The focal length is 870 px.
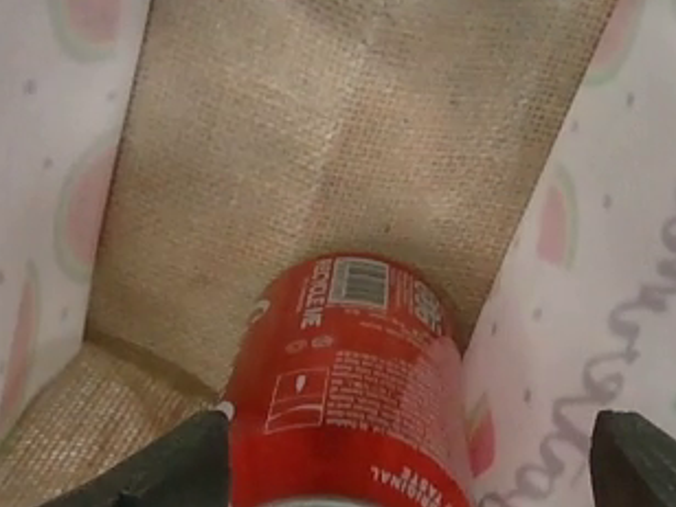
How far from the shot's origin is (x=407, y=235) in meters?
0.26

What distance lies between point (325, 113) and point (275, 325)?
2.57 inches

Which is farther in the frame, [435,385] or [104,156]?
[104,156]

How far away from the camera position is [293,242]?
0.858 feet

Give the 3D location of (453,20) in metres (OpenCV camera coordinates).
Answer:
(0.031, -0.062, 0.233)

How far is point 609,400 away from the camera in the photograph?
0.16m

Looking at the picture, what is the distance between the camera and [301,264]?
249 millimetres

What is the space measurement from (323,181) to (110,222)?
6.4 cm

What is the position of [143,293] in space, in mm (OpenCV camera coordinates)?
(-58, 12, 272)

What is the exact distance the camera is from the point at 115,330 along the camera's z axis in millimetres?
277

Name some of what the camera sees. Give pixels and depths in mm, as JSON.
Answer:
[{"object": "red can", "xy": [343, 501], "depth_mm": 161}]

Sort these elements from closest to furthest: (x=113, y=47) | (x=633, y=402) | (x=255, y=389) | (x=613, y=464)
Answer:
1. (x=613, y=464)
2. (x=633, y=402)
3. (x=255, y=389)
4. (x=113, y=47)

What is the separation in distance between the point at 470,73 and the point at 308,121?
4.7cm

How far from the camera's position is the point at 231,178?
0.26 metres

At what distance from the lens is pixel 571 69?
0.23 metres

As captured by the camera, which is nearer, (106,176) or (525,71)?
(525,71)

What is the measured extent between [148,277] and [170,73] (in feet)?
0.20

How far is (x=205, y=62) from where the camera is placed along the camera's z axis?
0.24 m
